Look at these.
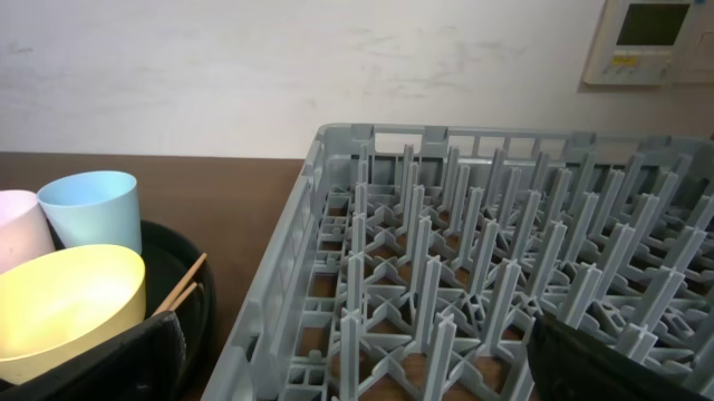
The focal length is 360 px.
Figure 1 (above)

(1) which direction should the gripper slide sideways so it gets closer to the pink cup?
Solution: Left.
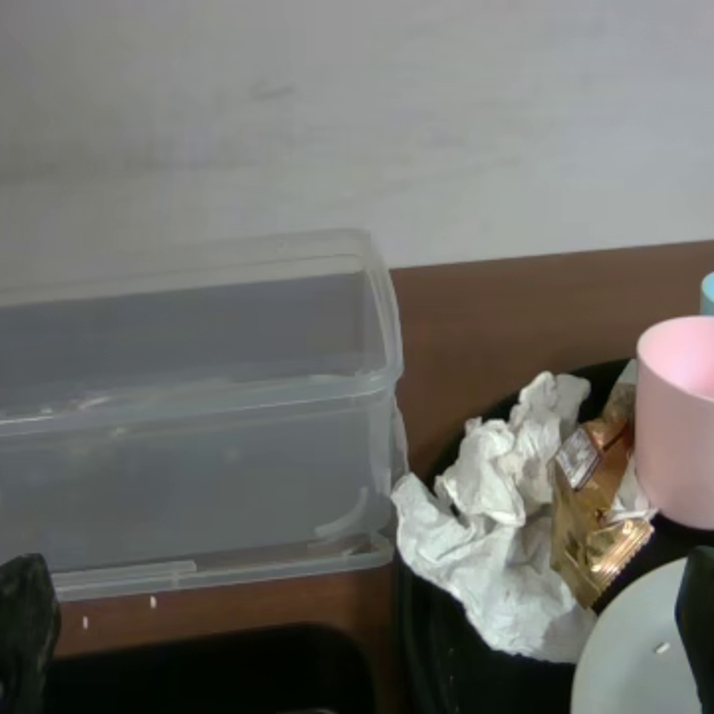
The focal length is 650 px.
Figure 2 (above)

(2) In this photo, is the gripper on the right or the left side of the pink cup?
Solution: Left.
